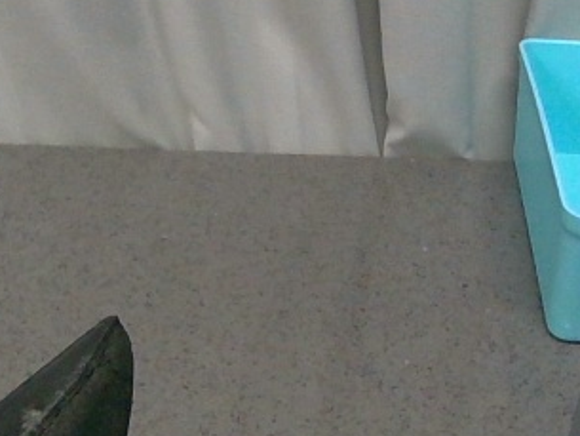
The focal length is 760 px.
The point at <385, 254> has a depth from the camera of 21.0 inches.
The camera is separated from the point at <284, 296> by 19.7 inches.
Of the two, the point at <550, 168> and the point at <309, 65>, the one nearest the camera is the point at <550, 168>.
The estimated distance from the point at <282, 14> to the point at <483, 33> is 6.2 inches.
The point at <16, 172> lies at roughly 25.0 inches from the camera.
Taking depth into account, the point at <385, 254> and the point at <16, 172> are 12.2 inches apart.
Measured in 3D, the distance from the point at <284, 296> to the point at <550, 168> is 7.4 inches.
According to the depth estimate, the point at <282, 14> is 23.1 inches from the camera.
